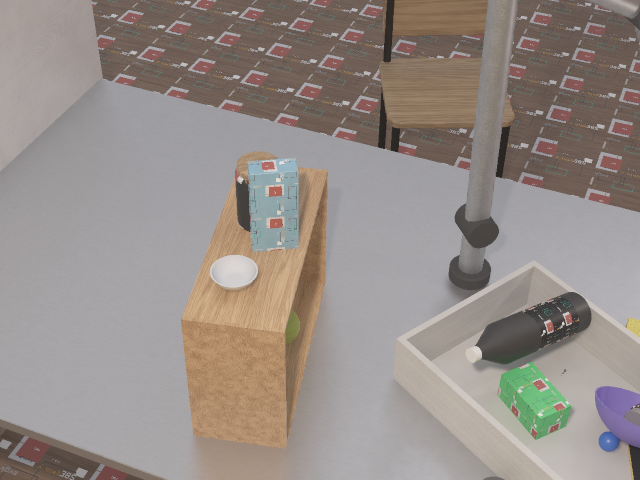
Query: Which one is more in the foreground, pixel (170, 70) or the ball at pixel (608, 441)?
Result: the ball at pixel (608, 441)
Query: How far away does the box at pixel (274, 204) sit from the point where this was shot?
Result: approx. 1.90 m
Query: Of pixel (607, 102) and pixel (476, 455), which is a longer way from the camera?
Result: pixel (607, 102)
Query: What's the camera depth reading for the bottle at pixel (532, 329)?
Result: approx. 2.07 m
